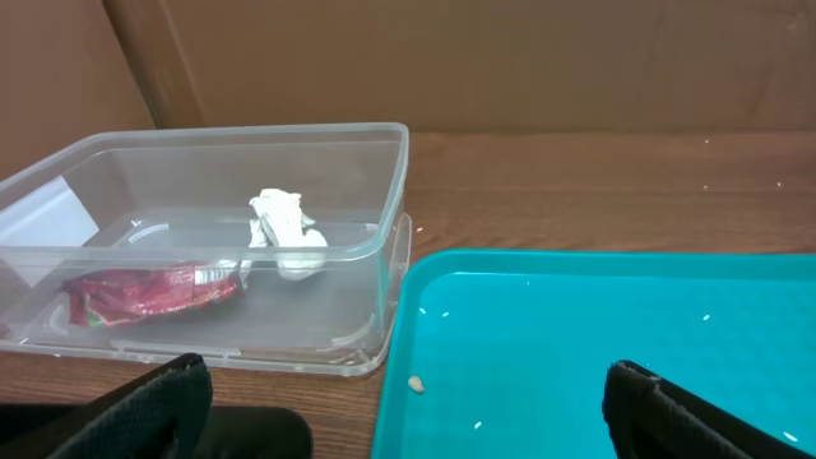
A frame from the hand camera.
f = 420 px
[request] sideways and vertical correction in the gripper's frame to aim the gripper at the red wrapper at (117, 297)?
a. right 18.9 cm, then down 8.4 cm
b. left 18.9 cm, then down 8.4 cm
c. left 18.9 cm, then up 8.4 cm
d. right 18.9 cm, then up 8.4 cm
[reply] b
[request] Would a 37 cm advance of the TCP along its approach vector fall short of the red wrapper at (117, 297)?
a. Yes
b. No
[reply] b
